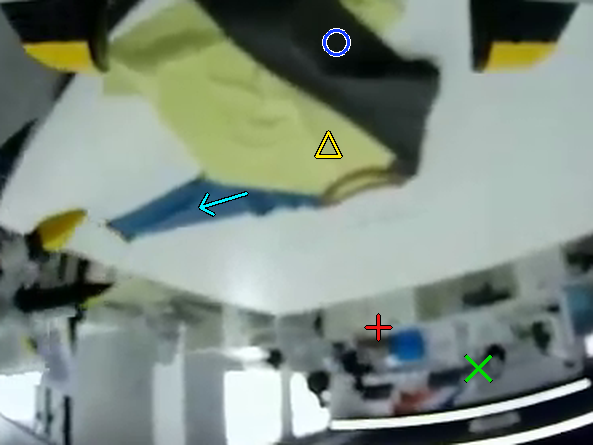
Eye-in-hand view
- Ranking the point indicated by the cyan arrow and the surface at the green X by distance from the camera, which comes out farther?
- The surface at the green X.
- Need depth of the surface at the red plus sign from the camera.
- 248.0 cm.
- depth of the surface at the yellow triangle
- 44.2 cm.
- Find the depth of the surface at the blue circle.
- 27.7 cm.
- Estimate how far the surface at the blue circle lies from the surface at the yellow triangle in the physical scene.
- 17.6 cm.
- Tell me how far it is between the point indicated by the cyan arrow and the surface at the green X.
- 614.8 cm.
